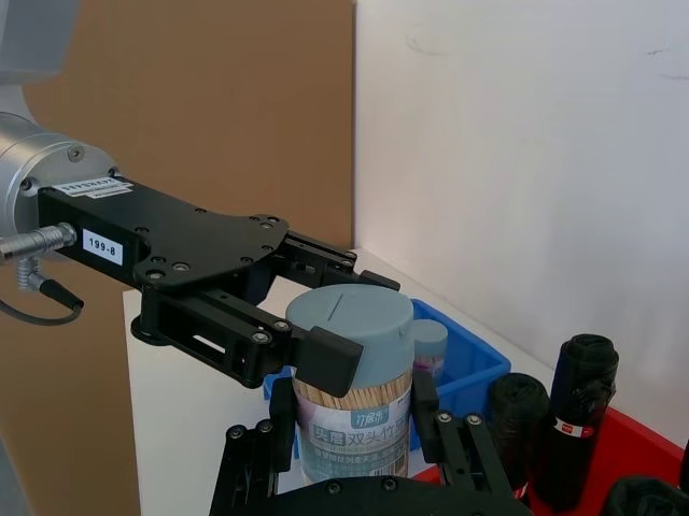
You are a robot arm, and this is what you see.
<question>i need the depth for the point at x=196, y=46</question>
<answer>about 69.2 centimeters</answer>
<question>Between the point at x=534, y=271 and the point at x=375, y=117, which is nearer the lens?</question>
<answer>the point at x=534, y=271</answer>
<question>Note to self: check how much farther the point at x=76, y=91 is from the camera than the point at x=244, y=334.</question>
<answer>about 51.3 centimeters</answer>
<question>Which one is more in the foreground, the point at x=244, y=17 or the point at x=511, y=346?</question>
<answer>the point at x=511, y=346</answer>
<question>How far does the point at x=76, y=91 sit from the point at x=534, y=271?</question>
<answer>about 71.7 centimeters</answer>
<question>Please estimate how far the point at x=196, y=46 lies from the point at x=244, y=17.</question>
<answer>about 9.7 centimeters</answer>
